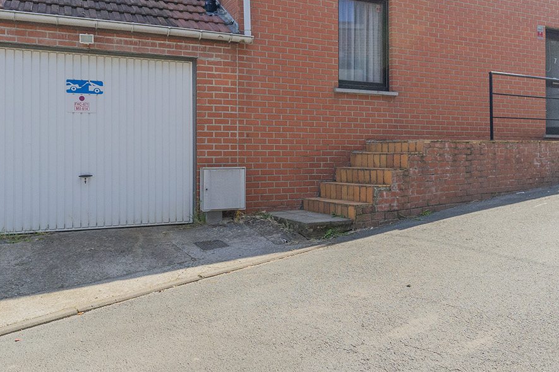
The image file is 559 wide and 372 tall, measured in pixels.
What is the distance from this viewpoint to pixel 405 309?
383 centimetres

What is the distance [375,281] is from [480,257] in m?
1.09

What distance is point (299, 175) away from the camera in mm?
7539

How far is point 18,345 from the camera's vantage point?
3.72m

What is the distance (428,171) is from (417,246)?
178 cm

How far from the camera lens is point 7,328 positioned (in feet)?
13.2

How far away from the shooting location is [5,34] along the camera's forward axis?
5.97 metres

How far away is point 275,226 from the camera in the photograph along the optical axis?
6.67 m

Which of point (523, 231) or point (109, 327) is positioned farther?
point (523, 231)

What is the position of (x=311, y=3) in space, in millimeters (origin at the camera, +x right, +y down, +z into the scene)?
(487, -2681, 7614)

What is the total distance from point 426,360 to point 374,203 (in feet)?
11.6

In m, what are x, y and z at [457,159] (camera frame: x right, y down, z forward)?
(2.43, -0.38, 7.19)

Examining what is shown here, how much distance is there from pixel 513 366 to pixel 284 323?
1.48 meters

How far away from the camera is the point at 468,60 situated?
8894 millimetres

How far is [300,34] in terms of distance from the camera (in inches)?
297

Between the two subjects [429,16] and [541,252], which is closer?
[541,252]

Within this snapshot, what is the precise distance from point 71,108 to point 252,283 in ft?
10.8

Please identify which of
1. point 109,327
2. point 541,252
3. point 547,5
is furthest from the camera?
point 547,5

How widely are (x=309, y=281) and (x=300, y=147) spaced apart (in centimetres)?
321

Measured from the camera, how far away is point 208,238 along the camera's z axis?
6329mm

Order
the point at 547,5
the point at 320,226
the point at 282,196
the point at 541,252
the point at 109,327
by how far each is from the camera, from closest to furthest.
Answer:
the point at 109,327 → the point at 541,252 → the point at 320,226 → the point at 282,196 → the point at 547,5

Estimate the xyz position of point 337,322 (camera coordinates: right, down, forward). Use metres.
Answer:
(0.40, 0.91, 3.70)

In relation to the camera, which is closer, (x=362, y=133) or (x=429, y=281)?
(x=429, y=281)
